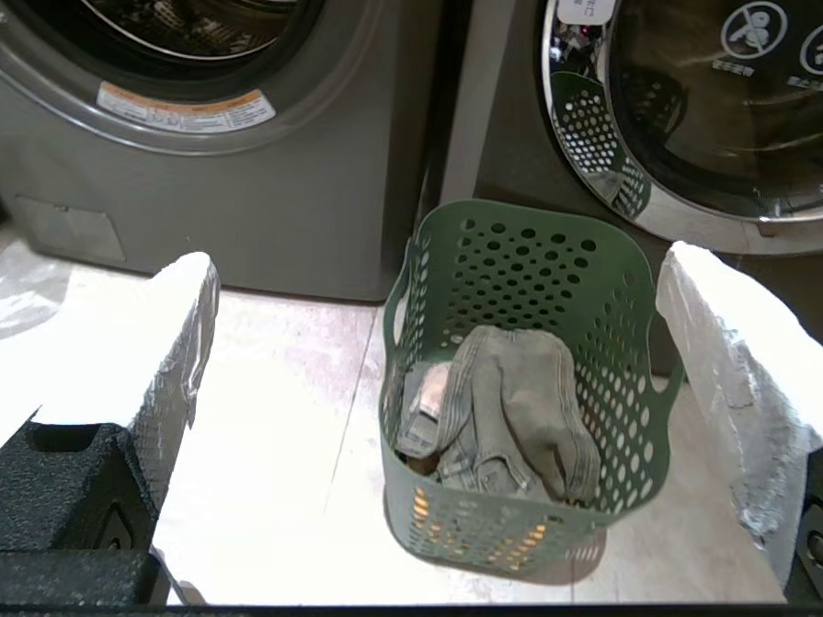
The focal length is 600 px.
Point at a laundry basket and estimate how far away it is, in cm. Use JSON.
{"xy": [513, 268], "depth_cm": 84.0}
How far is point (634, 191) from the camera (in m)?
0.719
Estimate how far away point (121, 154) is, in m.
0.835
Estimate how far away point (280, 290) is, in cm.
102.1
